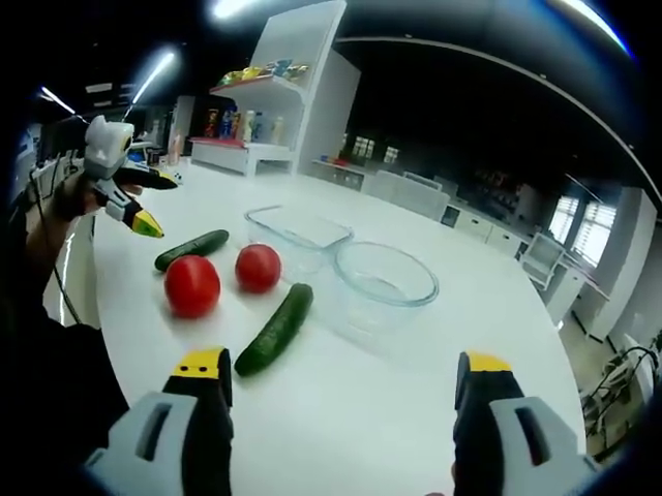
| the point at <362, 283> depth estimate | 38.5 cm. |
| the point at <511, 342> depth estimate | 30.1 cm. |
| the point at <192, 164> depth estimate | 111.1 cm. |
